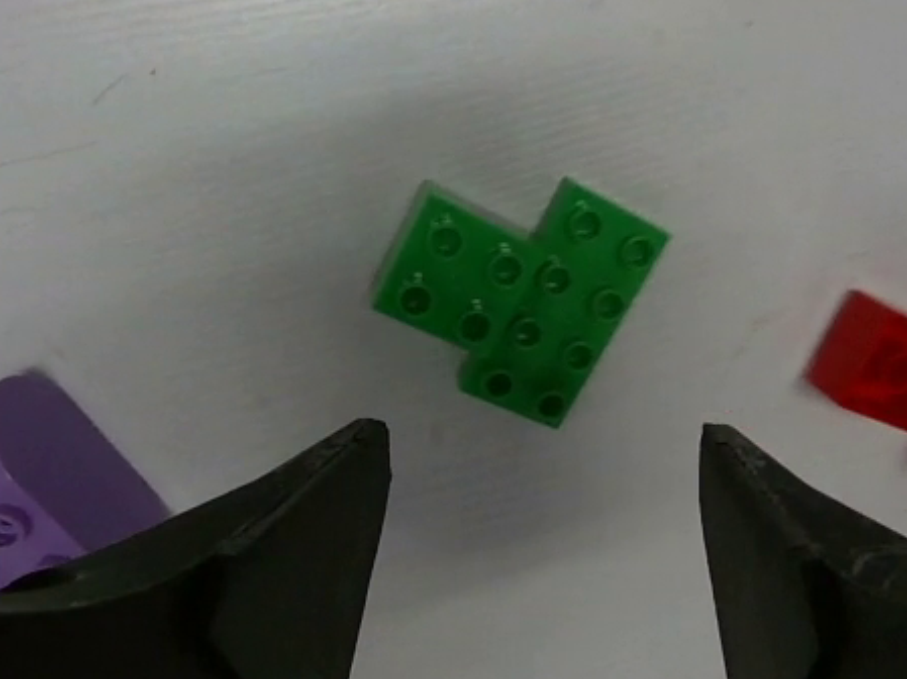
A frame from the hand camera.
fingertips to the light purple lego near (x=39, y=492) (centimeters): 11
